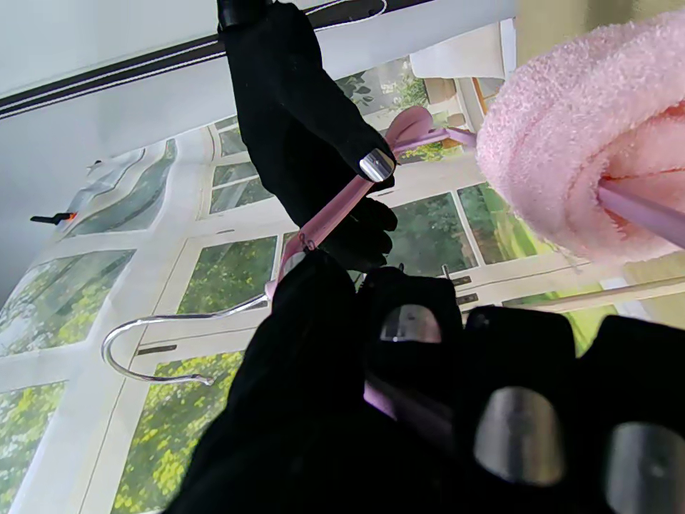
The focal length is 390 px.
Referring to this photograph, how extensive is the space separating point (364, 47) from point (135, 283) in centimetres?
70.5

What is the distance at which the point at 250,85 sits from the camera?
219 millimetres

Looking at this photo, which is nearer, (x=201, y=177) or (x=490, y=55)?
(x=490, y=55)

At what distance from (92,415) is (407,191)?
0.69m

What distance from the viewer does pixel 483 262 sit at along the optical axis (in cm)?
70.8

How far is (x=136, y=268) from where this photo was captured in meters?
0.86

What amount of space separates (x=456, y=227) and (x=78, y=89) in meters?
0.98

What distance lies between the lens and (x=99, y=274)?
2.826ft

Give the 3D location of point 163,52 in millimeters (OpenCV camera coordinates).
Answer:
(-412, -476, 952)

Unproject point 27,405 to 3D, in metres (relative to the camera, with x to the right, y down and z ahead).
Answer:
(-0.488, 0.231, 0.654)

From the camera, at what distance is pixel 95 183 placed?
1127 millimetres

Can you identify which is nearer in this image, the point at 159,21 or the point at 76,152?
the point at 159,21

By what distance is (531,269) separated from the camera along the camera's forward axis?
67.9cm

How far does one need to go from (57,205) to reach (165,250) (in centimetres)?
65.0

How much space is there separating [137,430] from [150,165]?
795mm

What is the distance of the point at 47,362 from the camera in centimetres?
71.2

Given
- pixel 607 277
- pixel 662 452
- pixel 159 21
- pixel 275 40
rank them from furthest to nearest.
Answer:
pixel 159 21 > pixel 607 277 > pixel 275 40 > pixel 662 452

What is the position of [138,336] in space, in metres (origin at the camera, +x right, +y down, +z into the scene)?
(-0.358, 0.141, 0.729)

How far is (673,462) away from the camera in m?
0.06

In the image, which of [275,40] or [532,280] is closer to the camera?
[275,40]

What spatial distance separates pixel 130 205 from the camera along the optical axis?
1.03 metres

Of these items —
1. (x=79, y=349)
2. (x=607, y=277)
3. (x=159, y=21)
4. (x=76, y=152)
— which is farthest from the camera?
(x=76, y=152)

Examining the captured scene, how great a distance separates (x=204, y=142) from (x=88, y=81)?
0.977 ft
